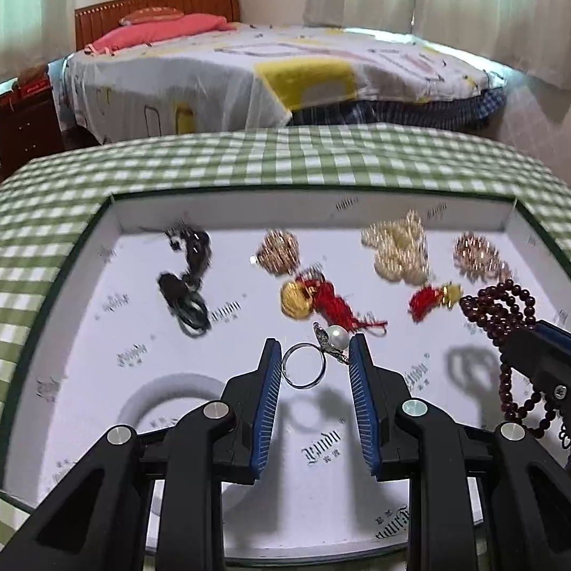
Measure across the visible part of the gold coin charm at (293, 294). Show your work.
Real size ≈ 2.3 cm
Edges: (291, 280), (299, 320)
Size in the image = sqrt((299 - 291)^2 + (320 - 280)^2) = 41 px
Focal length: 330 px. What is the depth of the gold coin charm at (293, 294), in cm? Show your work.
Distance = focal length * real size / size in the image = 330 * 2.3 / 41 = 18.5 cm
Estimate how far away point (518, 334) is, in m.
0.115
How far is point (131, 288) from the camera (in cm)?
18.2
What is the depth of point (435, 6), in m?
1.169
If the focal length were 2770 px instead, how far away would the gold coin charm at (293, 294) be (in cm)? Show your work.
Distance = focal length * real size / size in the image = 2770 * 2.3 / 41 = 155.4 cm
